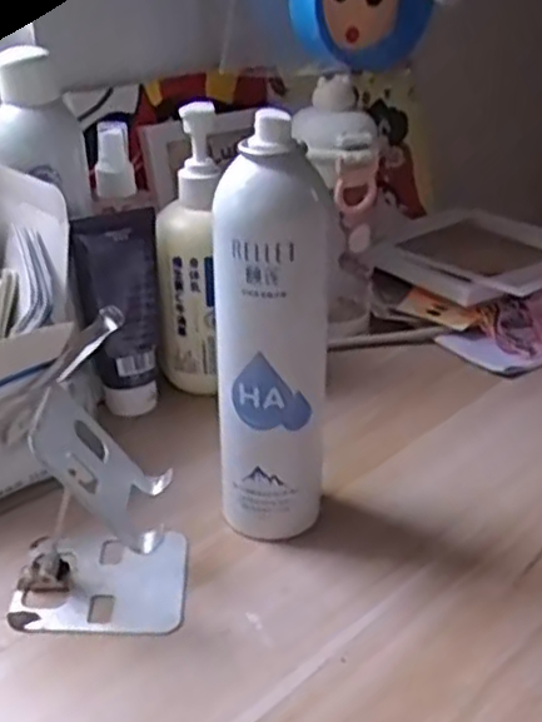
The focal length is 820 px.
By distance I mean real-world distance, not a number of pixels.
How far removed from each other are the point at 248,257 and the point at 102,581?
0.192 m

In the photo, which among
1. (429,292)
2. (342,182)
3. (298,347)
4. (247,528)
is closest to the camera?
(298,347)

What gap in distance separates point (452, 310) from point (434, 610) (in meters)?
0.326

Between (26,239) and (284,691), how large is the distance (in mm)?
298

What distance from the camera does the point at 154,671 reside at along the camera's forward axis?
384 mm

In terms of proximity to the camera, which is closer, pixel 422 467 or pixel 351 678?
pixel 351 678

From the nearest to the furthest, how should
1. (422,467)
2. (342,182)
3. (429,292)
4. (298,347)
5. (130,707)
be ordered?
1. (130,707)
2. (298,347)
3. (422,467)
4. (342,182)
5. (429,292)

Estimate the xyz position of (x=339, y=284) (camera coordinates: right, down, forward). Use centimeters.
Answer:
(5.8, -6.4, 70.4)

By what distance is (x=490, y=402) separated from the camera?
608mm

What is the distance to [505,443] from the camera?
56.1 centimetres

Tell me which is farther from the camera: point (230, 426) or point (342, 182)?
point (342, 182)

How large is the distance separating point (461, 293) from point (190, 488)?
295mm

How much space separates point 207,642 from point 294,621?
1.83 inches

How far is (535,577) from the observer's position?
0.444m

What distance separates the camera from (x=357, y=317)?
2.289ft

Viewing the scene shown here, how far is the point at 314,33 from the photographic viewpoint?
1.795 feet

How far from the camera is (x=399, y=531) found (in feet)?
1.579

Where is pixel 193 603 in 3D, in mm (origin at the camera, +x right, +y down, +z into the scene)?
(-41, 128, 423)

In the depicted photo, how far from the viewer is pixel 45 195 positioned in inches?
18.91

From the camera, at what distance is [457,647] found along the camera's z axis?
0.396m

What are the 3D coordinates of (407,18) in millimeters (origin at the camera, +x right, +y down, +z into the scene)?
(97, -243, 605)

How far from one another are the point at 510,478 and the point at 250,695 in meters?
0.239

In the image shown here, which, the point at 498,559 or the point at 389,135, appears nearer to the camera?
the point at 498,559
